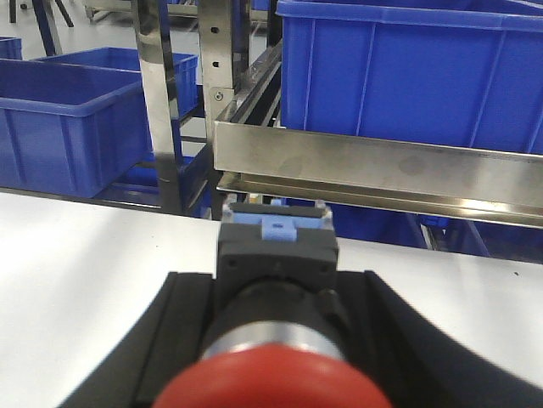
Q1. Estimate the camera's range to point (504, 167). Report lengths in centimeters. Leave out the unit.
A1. 50.9

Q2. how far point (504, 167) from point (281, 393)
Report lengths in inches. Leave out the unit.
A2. 20.9

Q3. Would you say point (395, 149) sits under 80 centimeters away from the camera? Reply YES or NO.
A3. YES

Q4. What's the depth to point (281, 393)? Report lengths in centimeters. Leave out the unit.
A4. 6.3

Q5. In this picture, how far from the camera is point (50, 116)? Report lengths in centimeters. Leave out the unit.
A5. 69.9

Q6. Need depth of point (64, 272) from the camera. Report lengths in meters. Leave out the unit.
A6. 0.565

